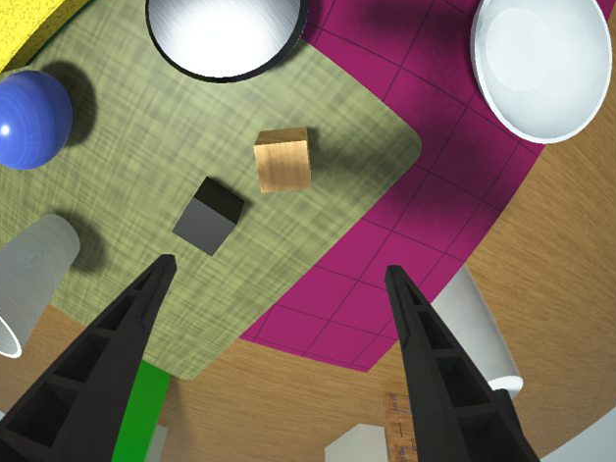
### Measured only along the gripper's pointing direction, how far away from the fingertips is the ball?
roughly 59 mm

### Based on this wrist cam shot, is the bowl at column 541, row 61 left of where the TCP is now?
nope

### How far must the arm move sideways so the gripper is aligned with the cube at column 209, row 217?
49 mm to the left

### Compute the depth of the cube at column 209, row 217 in camera coordinates.
roughly 208 mm

### With respect to the gripper, is the can located on the left or on the right?
left

### What is the depth gap between the gripper fingertips and the cup, along the approach direction only?
roughly 30 mm

### what's the forward distance to the can from the fingertips along the gripper's pointing direction
roughly 79 mm

### How far apart sideways are the gripper tips and the ball, and in what direction?
150 mm to the left

